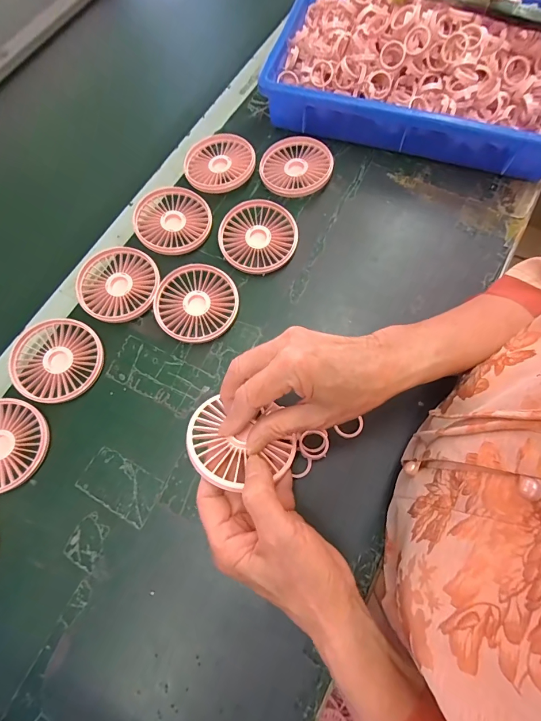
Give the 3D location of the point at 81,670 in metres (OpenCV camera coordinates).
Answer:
(-0.153, 0.252, 0.297)

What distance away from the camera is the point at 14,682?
295 millimetres

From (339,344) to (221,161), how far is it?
0.32 m

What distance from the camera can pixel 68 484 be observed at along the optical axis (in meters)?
0.34

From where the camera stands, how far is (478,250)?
41.3cm

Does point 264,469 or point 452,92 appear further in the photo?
point 452,92

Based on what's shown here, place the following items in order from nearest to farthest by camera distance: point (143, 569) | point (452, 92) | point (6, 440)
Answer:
point (143, 569) → point (6, 440) → point (452, 92)

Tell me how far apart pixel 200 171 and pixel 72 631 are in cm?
49.0

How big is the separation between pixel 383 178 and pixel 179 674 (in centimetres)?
54.6

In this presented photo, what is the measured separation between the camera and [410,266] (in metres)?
0.41

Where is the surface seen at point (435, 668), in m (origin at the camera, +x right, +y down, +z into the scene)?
(0.081, 0.151, 0.179)

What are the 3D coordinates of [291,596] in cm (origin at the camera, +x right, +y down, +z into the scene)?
(1.3, 14.7, 22.7)

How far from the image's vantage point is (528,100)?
394 mm

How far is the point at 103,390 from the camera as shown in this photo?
37.2 cm

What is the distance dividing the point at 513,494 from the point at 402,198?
0.37 m

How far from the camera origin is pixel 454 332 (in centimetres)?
27.7

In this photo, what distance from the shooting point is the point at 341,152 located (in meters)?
0.46

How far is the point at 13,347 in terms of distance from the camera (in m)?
0.37

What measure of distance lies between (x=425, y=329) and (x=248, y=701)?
1.054 feet

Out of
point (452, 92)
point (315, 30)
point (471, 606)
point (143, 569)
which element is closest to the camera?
point (471, 606)

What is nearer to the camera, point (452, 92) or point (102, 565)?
point (102, 565)

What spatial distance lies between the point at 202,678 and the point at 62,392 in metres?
0.28

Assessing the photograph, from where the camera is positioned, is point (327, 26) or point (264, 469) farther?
point (327, 26)
